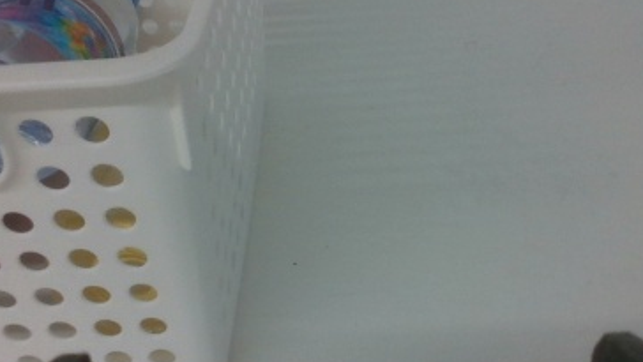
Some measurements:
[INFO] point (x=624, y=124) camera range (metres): 0.430
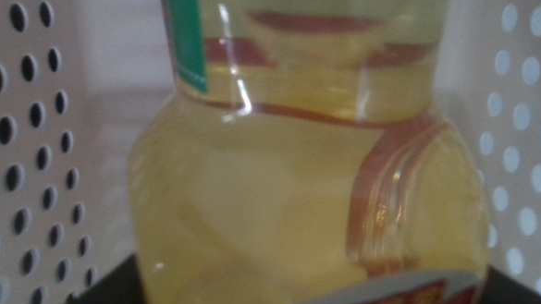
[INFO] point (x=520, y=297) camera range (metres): 0.077
